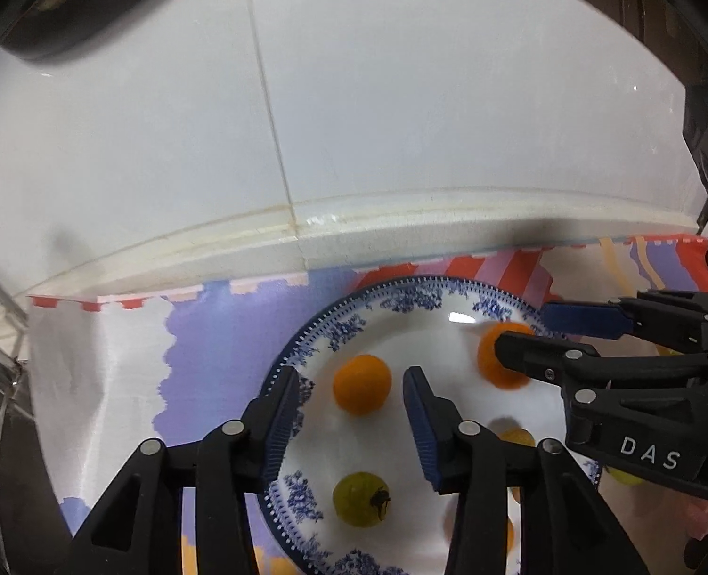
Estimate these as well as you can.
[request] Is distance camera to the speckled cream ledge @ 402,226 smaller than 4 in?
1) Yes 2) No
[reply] 2)
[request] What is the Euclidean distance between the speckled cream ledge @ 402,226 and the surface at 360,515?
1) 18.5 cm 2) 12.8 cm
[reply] 1)
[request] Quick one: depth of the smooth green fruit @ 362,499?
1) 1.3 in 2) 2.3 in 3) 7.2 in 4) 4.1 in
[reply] 4)
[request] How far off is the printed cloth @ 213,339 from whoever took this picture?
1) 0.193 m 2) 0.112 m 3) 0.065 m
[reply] 1)
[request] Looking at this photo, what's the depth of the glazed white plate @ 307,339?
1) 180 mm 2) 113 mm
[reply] 1)
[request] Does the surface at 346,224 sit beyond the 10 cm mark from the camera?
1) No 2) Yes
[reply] 2)
